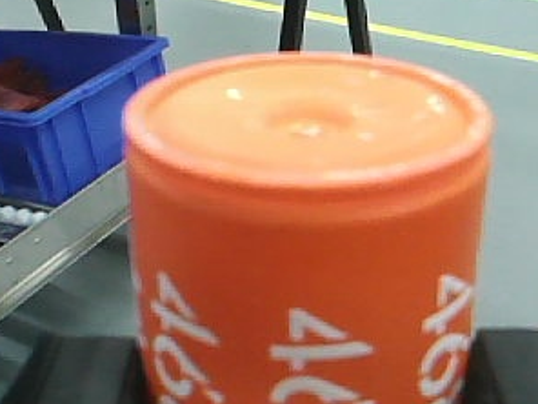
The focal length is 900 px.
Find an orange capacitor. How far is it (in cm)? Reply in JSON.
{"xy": [306, 343], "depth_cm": 9.4}
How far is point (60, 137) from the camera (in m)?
1.412
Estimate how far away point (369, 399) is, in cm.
9.9
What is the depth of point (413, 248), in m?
0.092
